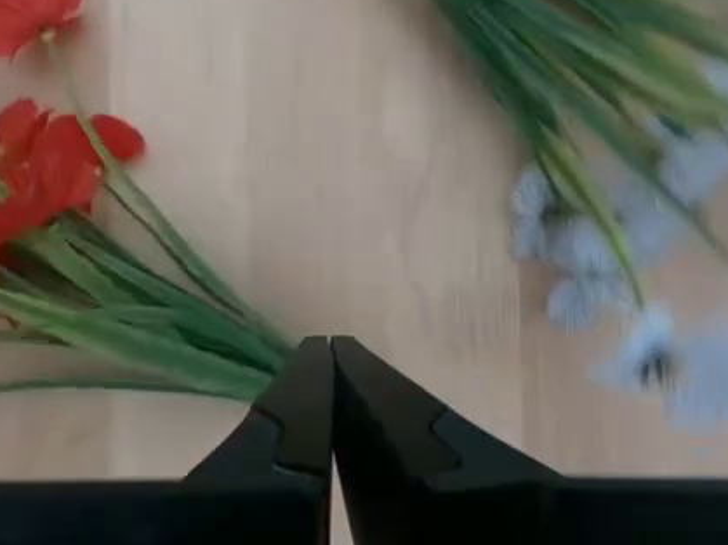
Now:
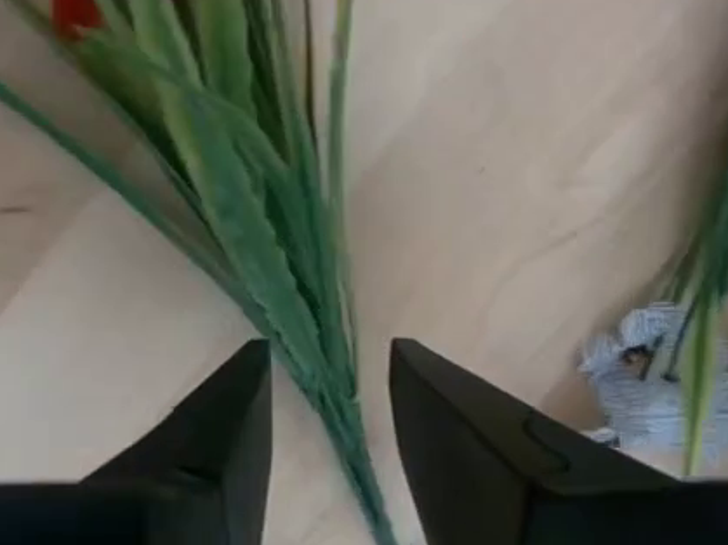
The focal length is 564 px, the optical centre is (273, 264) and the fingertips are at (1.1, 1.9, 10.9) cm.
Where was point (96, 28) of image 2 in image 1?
[19, 323]
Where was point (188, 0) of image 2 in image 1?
[61, 273]
